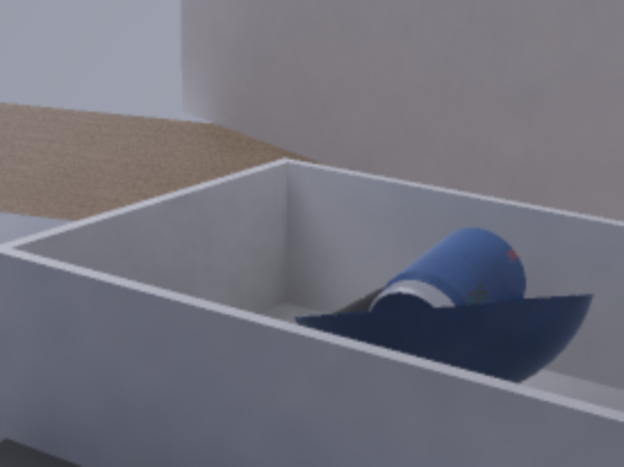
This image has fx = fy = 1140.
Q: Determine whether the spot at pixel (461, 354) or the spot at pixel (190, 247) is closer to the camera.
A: spot at pixel (461, 354)
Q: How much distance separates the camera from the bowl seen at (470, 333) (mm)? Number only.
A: 595
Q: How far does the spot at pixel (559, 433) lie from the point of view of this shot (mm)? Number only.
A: 488
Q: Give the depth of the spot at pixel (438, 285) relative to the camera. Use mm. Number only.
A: 663
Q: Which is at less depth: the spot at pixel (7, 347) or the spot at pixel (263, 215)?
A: spot at pixel (7, 347)
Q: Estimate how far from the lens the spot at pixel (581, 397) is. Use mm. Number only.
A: 768
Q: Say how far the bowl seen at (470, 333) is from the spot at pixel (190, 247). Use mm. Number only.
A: 279
